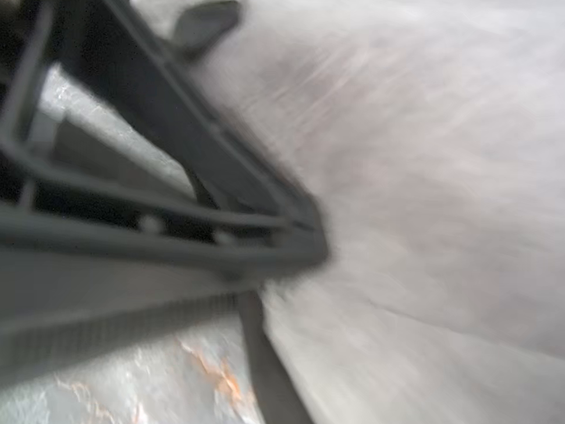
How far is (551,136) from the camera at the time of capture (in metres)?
0.08

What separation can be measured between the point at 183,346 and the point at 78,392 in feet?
0.14

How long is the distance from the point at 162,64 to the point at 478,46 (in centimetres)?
7.0

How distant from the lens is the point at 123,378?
0.453ft

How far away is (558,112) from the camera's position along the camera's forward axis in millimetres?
80

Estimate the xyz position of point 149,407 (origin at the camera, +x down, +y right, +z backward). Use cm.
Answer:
(6.3, -4.5, -12.8)

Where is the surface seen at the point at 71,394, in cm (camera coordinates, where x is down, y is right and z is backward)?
(6.4, -7.9, -14.1)

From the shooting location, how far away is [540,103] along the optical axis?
8.2 centimetres

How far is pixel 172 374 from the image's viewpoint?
5.22 inches

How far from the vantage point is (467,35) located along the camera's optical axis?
0.10 meters

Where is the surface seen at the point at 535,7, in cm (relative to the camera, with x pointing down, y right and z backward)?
(-4.4, 5.9, -9.7)

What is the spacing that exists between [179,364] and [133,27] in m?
0.10

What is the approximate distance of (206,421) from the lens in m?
0.12

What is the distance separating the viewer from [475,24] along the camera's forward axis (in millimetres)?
99

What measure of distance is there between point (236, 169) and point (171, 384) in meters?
0.08

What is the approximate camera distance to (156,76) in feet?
0.27
